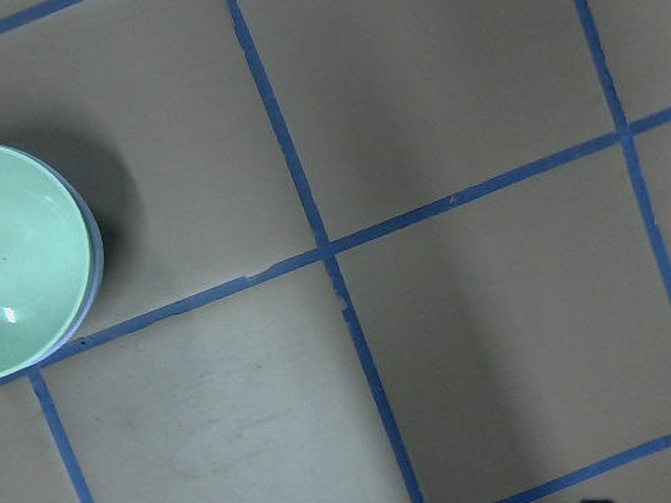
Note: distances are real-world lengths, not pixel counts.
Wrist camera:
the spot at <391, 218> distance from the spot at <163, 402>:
22.1 centimeters
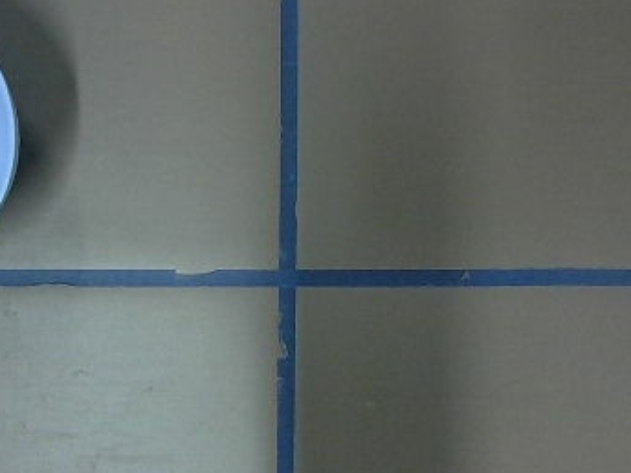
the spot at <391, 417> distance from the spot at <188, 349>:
12.4 centimeters
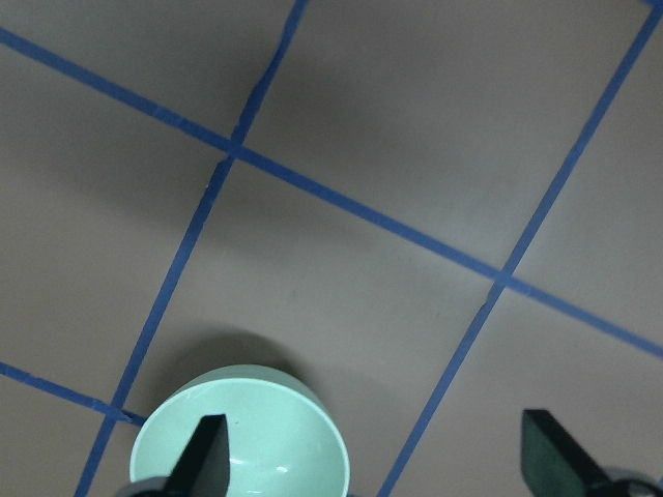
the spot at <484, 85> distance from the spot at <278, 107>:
14.4 centimeters
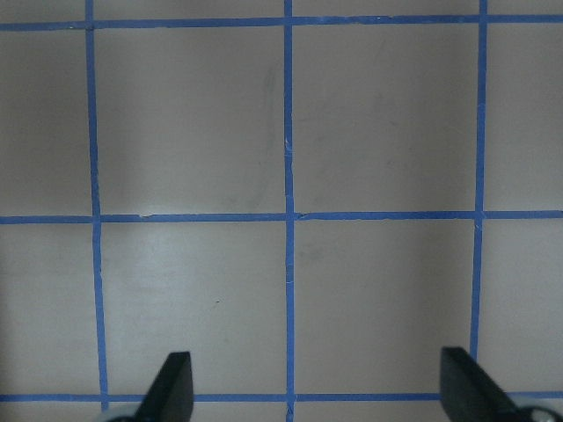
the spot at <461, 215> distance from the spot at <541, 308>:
16.0 centimeters
